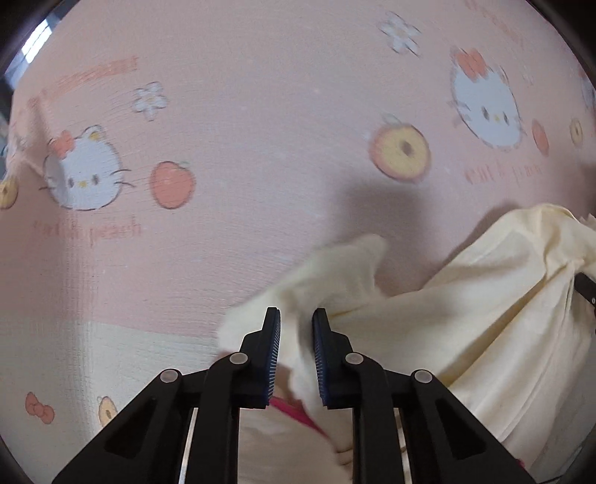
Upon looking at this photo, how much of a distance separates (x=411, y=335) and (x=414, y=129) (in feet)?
0.61

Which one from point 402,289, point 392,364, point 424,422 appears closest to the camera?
point 424,422

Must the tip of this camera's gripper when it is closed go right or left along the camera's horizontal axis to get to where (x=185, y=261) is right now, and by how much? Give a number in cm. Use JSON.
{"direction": "left", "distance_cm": 10.0}

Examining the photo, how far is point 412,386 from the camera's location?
6.2cm

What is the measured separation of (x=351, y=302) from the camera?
0.14 metres

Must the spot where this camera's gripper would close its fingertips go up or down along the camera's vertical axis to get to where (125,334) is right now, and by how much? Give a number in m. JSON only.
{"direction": "down", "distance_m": 0.048}

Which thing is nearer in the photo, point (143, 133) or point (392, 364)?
point (392, 364)

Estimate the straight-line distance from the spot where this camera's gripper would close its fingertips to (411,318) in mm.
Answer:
77

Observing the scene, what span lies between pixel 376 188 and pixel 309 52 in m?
0.18

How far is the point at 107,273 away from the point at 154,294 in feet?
0.27

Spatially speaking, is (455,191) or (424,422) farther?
(455,191)

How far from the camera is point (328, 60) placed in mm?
188

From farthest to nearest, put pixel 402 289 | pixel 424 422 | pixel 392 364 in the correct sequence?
pixel 402 289
pixel 392 364
pixel 424 422

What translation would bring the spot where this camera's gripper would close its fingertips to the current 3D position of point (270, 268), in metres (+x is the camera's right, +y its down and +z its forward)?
(-0.020, -0.021, 0.048)

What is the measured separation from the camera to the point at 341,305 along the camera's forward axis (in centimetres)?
14.1

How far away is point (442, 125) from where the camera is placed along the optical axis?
17.8 centimetres

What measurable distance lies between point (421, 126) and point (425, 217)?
0.10 m

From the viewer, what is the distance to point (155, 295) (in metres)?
0.18

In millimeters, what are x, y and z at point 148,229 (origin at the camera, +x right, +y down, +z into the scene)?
(-153, -22, 202)

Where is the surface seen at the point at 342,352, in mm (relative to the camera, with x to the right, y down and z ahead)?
(18, 40, 84)

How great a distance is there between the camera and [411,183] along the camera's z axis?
0.18 meters

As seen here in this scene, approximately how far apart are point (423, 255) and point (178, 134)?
28.0 cm

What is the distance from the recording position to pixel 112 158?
0.715 ft

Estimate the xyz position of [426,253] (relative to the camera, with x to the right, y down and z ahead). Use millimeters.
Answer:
(107, 2, 169)

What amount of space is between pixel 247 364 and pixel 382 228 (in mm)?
144

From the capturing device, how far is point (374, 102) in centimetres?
18.6

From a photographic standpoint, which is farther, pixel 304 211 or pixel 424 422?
pixel 304 211
